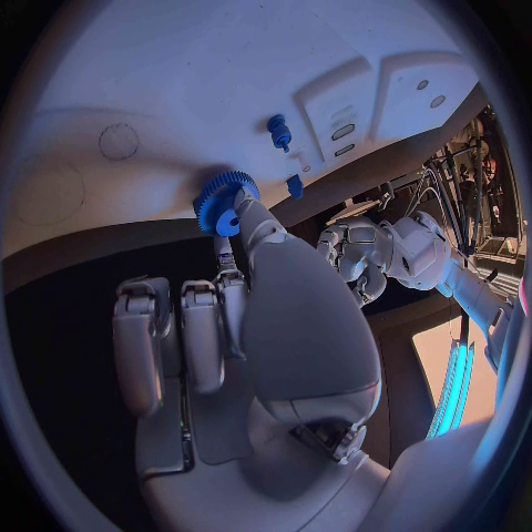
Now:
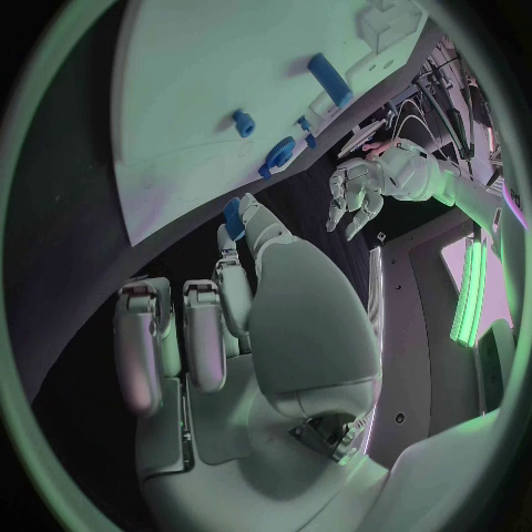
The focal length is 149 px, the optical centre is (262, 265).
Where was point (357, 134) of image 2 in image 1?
[349, 208]
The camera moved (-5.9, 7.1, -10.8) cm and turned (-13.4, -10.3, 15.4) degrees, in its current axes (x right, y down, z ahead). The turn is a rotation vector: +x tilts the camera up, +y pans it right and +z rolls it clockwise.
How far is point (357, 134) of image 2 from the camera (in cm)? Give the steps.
Match in image 1: (349, 208)
Lens distortion: too large to triangulate
Depth ≈ 110.7 cm
